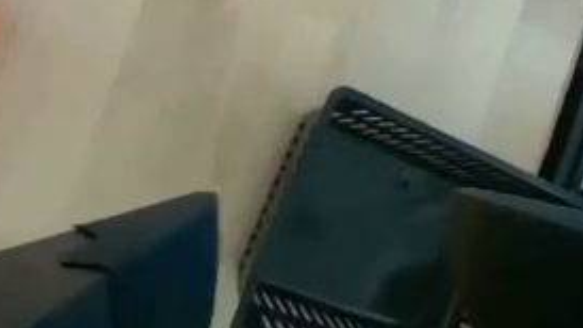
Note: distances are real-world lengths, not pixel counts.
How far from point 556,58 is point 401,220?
0.443ft

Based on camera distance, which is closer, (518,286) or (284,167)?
(518,286)

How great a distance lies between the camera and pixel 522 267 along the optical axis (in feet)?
0.277

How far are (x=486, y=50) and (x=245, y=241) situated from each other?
171 millimetres

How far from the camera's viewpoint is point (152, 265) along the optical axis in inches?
2.90

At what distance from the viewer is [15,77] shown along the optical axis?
0.970 ft

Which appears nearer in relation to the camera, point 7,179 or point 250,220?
point 7,179

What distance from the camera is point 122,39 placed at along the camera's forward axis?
0.309m

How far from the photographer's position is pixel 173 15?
316 millimetres

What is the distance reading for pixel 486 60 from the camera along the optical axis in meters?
0.390

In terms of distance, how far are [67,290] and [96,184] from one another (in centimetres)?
27.4

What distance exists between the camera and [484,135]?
0.402 m

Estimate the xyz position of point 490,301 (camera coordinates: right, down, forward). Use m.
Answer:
(0.025, 0.017, 0.091)

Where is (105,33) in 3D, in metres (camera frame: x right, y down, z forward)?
(-0.085, -0.059, 0.306)

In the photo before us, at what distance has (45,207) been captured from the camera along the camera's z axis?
31.5 centimetres

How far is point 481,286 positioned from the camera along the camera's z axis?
9.4cm

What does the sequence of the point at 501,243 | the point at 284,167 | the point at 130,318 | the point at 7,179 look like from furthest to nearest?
the point at 284,167, the point at 7,179, the point at 501,243, the point at 130,318

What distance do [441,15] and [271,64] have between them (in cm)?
10.1

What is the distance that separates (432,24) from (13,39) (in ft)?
0.700

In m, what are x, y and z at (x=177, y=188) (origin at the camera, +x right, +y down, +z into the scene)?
(-0.056, 0.012, 0.338)

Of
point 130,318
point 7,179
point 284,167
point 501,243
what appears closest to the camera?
point 130,318

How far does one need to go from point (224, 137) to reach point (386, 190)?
95 millimetres
